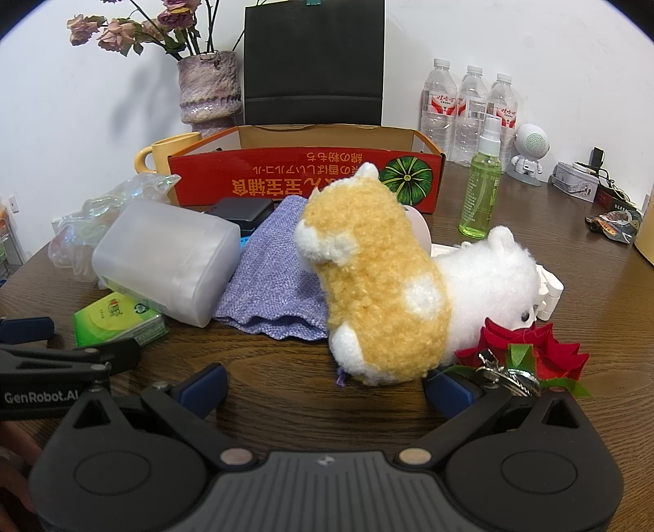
If the gripper were directly over the white plush at <491, 274> but should be over the yellow plush at <376, 287>, which way should it shift to correct the error, left or right?
left
Scanning the image from left to right, is the purple pouch passed before the white plush at <491, 274>?
yes
If this photo were mirrored horizontally, would the yellow plush at <376, 287> appear to the right or left of the purple pouch?
left
